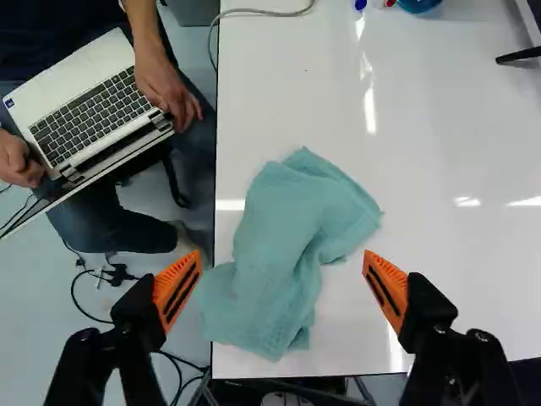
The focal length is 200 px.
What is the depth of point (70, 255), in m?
1.009
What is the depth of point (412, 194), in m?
0.269
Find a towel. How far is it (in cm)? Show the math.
Position in the image: (307, 216)
Endpoints: (232, 344), (337, 168)
Size in pixels = √((337 − 232)² + (344 − 168)²) = 205 px
Physical size ≈ 24.1 cm
Depth = focal length × physical size / size in pixels = 200 × 24.1 / 205 = 23.5 cm
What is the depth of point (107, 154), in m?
0.446
